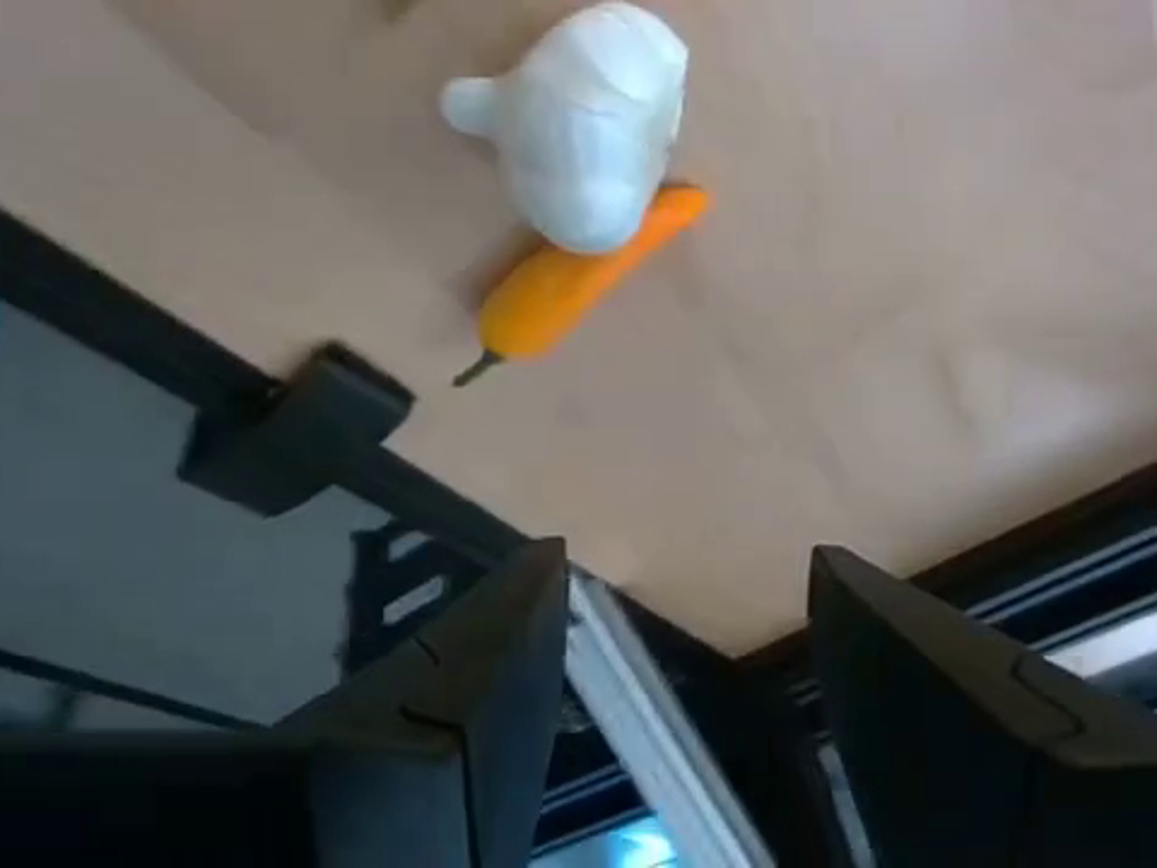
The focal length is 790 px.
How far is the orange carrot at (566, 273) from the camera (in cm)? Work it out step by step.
Actual size ≈ 1.5 cm
Edge pixels: (543, 247), (595, 305)
Apparent size = sqrt((595 - 543)^2 + (305 - 247)^2) = 78 px
Distance = focal length * actual size / apparent size = 790 * 1.5 / 78 = 15.2 cm
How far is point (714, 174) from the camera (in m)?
0.156
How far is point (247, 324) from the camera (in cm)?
16.5
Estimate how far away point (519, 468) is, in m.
0.210
